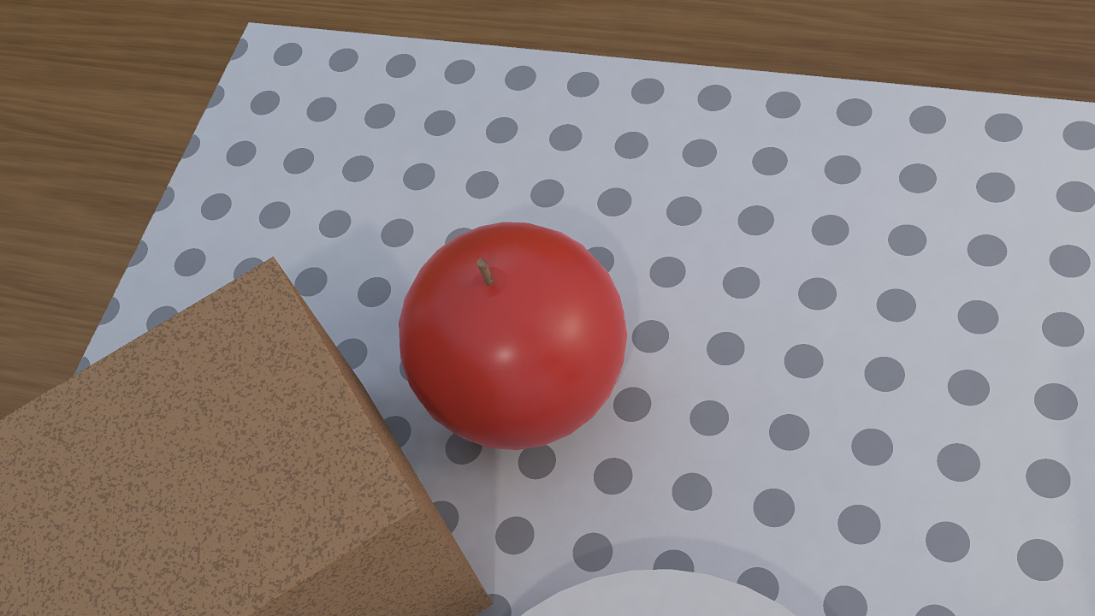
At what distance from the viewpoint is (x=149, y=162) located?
5.131 ft

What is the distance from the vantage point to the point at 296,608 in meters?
0.291

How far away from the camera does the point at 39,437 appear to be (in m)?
0.314

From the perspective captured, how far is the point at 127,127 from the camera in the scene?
160.1 cm

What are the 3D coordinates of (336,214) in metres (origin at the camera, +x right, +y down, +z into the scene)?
(-0.074, -0.033, 0.434)

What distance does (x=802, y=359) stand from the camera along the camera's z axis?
37.4 centimetres

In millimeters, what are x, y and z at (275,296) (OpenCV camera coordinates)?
(-71, -3, 323)

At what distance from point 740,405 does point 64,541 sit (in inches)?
7.50

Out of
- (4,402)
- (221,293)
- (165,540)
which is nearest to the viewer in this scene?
(165,540)

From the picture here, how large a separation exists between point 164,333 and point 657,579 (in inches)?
5.67

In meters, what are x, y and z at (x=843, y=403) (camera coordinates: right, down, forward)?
(0.087, 0.028, 0.365)

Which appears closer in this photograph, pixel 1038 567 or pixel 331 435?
pixel 331 435

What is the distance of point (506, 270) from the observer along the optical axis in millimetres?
336

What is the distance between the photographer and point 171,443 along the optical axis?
306 mm

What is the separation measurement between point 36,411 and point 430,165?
16.8 centimetres

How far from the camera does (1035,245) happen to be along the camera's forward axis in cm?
37.9

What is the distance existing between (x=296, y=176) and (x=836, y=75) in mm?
1099

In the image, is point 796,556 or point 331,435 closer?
point 331,435

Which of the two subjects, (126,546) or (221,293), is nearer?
(126,546)

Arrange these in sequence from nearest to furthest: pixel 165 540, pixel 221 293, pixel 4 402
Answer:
pixel 165 540 → pixel 221 293 → pixel 4 402

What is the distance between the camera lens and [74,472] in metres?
0.307

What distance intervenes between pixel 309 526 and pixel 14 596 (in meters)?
0.073

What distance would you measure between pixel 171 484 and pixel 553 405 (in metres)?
0.101
